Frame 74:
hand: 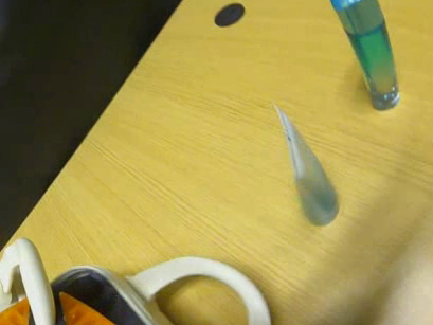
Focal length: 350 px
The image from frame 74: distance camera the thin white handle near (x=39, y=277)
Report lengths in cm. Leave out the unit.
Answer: 11.3
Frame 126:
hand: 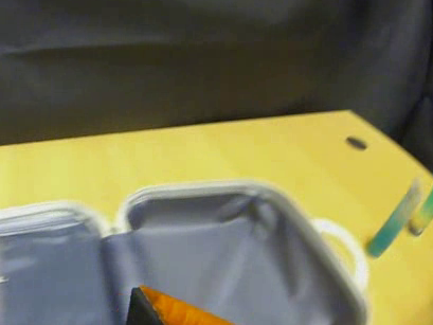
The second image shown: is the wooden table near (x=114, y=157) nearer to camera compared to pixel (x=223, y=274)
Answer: Nope
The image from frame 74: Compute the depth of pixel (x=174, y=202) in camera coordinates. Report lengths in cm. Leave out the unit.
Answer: 38.5
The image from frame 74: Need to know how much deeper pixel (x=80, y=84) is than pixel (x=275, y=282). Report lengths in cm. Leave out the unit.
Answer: 18.5
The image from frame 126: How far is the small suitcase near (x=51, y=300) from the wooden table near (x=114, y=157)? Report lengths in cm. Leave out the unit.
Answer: 31.6
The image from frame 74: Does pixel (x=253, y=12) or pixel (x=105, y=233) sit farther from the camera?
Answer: pixel (x=253, y=12)
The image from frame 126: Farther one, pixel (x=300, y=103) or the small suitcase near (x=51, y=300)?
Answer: pixel (x=300, y=103)
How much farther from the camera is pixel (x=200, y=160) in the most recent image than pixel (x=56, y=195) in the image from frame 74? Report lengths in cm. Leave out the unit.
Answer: 7.7
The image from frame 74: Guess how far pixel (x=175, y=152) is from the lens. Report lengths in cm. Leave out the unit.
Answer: 42.2
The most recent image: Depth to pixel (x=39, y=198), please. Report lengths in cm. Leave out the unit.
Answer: 39.0
